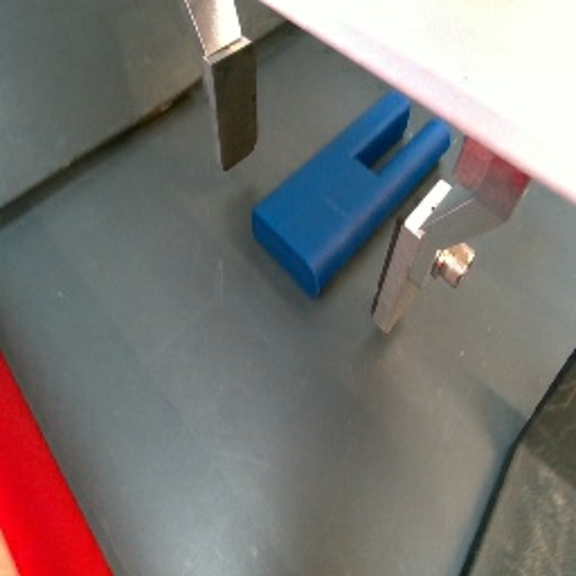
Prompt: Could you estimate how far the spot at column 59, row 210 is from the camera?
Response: Approximately 0.171 m.

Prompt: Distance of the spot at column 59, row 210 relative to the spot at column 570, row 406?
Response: Somewhere around 0.213 m.

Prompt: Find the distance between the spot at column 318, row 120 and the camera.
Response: Estimated at 0.203 m.

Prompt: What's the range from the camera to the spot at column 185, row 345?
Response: It's about 0.136 m away.

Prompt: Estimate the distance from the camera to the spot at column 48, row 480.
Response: Roughly 0.097 m from the viewpoint.

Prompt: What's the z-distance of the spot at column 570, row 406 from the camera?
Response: It's 0.103 m away.

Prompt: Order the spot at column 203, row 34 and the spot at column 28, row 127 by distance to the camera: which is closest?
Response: I'd say the spot at column 203, row 34.

